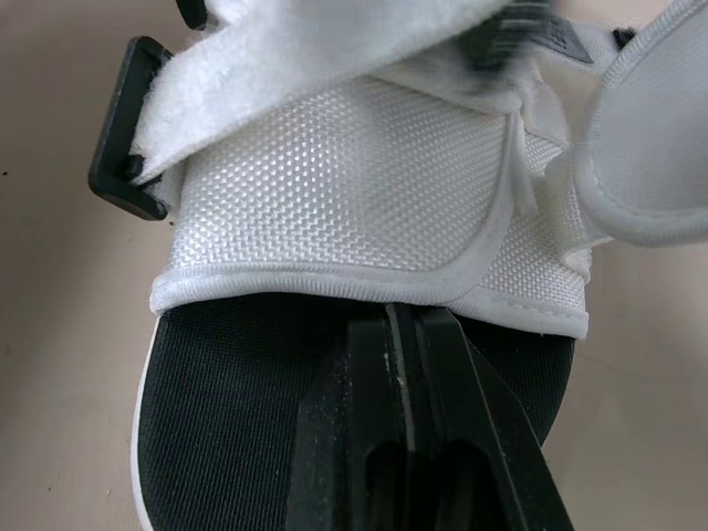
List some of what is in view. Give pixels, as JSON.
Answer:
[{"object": "strap", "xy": [332, 45]}]

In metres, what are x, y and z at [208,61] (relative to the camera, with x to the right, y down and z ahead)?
(-0.025, -0.035, 0.073)

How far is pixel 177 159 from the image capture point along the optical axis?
73 mm

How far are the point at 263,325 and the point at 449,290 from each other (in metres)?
0.040

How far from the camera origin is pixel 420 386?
63 mm

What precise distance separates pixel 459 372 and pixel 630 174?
53 millimetres

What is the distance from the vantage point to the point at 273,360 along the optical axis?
0.303ft

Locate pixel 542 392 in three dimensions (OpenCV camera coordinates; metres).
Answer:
(0.046, 0.030, 0.104)

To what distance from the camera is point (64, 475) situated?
0.094 meters

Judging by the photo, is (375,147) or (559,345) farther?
(559,345)

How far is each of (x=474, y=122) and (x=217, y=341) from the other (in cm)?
7.4

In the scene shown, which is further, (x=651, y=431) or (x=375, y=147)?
(x=651, y=431)

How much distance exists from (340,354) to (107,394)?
67mm

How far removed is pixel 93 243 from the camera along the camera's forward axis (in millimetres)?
122

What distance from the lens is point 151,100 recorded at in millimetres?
75

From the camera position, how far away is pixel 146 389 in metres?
0.084

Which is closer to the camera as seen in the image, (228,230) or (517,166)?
(228,230)

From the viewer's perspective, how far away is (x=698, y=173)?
2.83 inches
